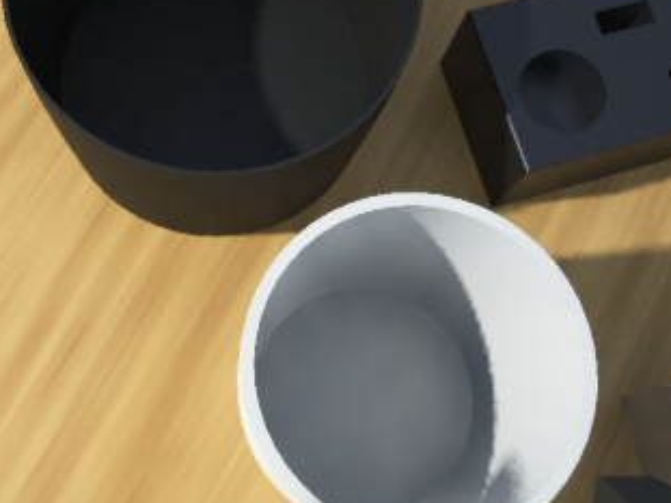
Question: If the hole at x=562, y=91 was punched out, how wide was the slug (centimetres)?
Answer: 2.4

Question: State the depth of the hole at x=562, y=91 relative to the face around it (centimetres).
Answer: 1.1

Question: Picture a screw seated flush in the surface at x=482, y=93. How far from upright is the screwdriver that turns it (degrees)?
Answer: 90

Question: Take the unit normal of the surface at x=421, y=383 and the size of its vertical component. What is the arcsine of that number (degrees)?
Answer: 90

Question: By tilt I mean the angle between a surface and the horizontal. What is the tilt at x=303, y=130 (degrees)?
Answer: 0

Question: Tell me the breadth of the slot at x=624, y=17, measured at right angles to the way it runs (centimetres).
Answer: 0.7

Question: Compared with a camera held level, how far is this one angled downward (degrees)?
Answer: 74

